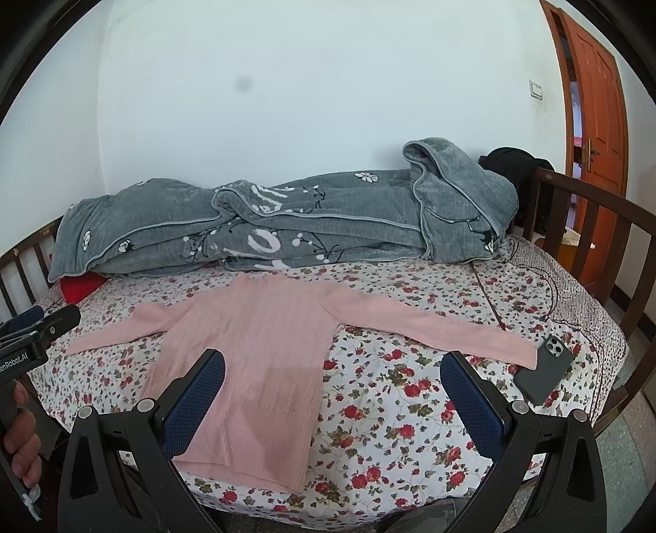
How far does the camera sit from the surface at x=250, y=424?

29.8 centimetres

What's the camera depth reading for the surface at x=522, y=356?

32.8 centimetres

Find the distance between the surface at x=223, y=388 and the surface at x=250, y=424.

8.3 centimetres

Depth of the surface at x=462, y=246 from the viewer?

63.0 centimetres

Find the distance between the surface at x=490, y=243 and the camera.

60.3 centimetres

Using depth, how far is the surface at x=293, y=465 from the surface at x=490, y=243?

68.8 centimetres

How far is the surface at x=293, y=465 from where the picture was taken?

25.2 centimetres

